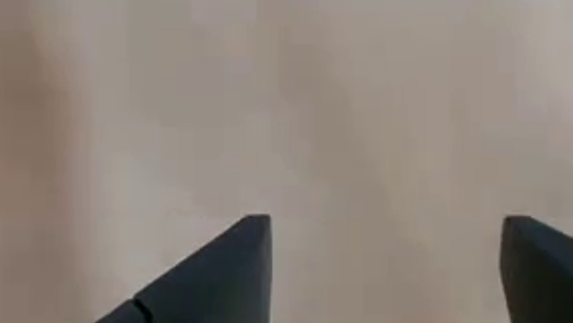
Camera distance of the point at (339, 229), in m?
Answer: The depth is 0.178 metres.
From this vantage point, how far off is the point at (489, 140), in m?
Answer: Approximately 0.182 metres.
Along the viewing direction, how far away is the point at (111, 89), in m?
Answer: Looks like 0.189 metres.
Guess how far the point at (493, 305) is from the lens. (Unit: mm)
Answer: That's 172 millimetres.
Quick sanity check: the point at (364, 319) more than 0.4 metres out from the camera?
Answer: no
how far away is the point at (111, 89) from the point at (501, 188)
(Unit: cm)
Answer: About 11.3 centimetres.
